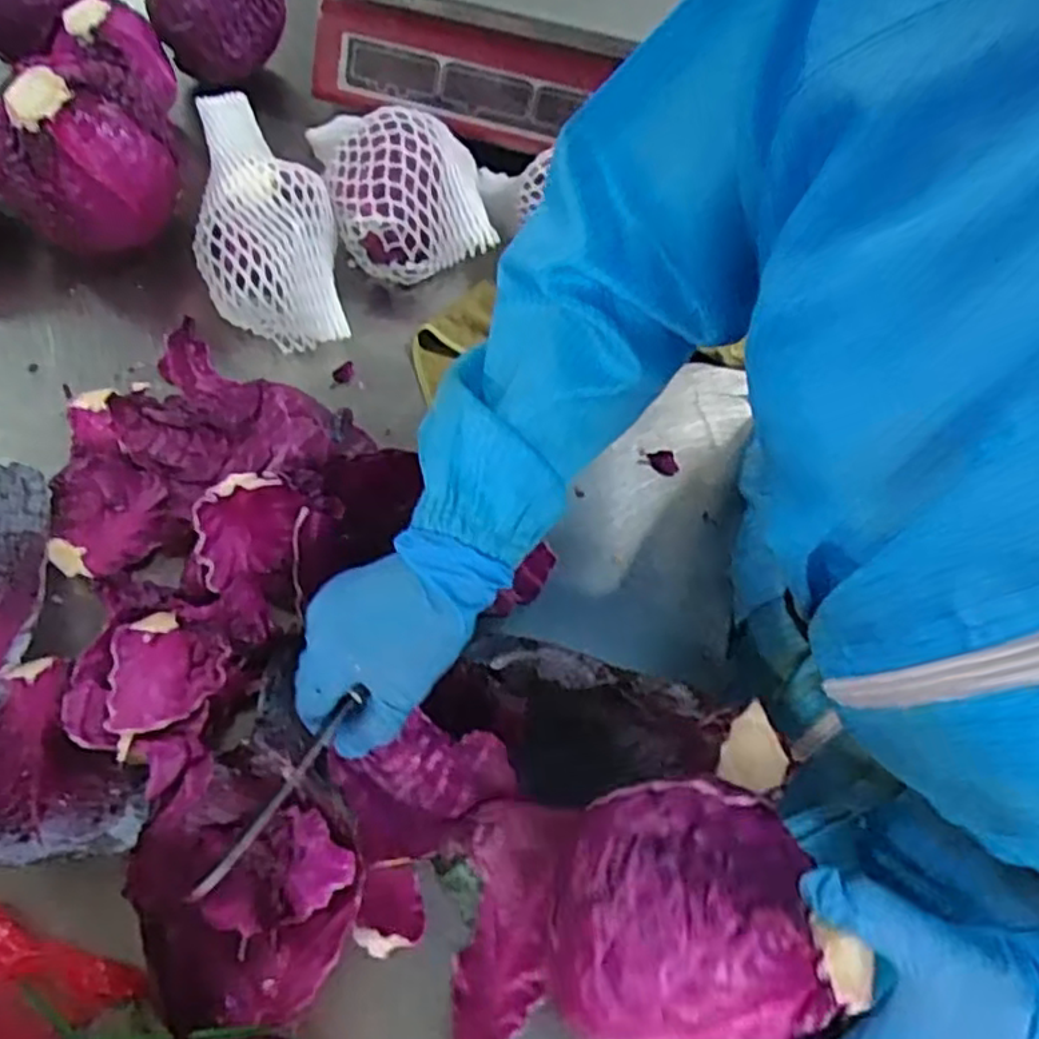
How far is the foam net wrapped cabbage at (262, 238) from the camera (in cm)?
57.5
